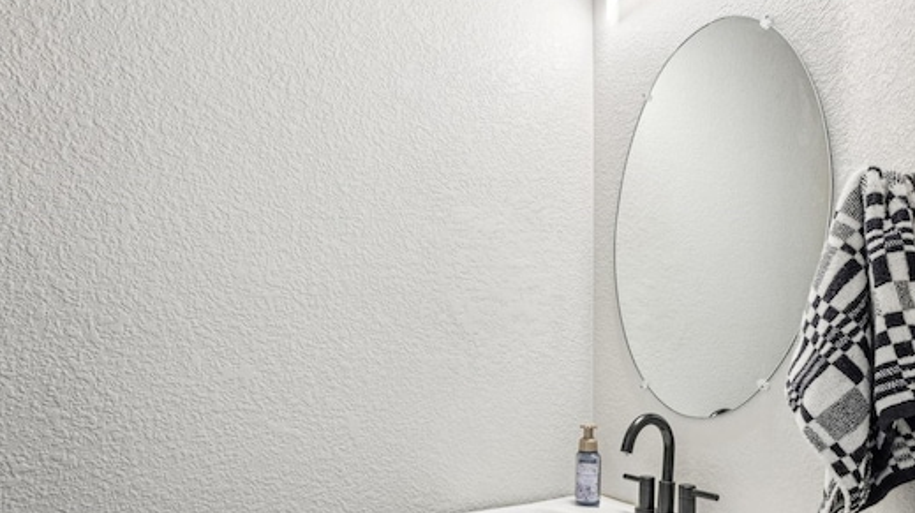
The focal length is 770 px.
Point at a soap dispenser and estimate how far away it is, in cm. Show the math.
Position in the image: (587, 468)
Endpoints: (587, 505), (589, 425)
Apparent size = sqrt((589 - 587)^2 + (505 - 425)^2) = 80 px
Physical size: about 13.2 cm
Depth = focal length * physical size / apparent size = 770 * 13.2 / 80 = 127.0 cm
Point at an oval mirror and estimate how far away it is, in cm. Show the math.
Position in the image: (721, 215)
Endpoints: (693, 413), (746, 18)
Apparent size = sqrt((746 - 693)^2 + (413 - 18)^2) = 399 px
Physical size: about 60.5 cm
Depth = focal length * physical size / apparent size = 770 * 60.5 / 399 = 116.8 cm
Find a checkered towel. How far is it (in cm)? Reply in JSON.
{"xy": [864, 348], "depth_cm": 86.4}
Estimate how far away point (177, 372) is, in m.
1.03
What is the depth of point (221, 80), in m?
1.06
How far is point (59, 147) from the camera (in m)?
0.96
